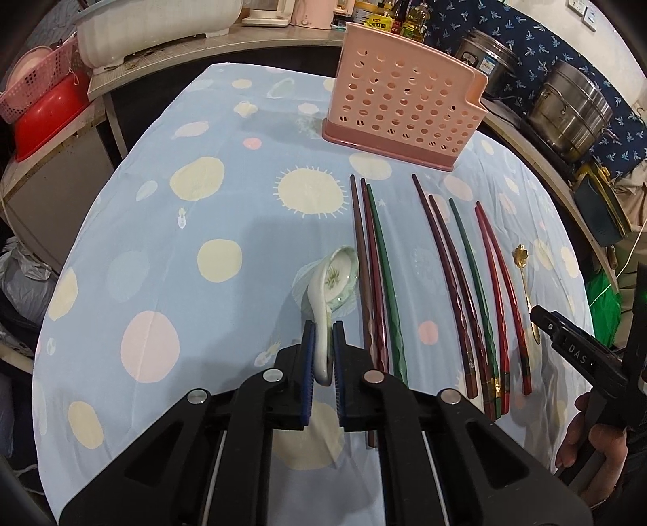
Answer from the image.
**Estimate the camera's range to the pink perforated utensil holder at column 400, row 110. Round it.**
0.23 metres

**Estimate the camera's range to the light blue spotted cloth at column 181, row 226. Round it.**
0.18 metres

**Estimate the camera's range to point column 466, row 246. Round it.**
0.23 metres

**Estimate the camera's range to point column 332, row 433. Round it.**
0.13 metres

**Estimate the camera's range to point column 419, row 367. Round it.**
0.16 metres

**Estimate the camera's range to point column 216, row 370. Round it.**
0.13 metres

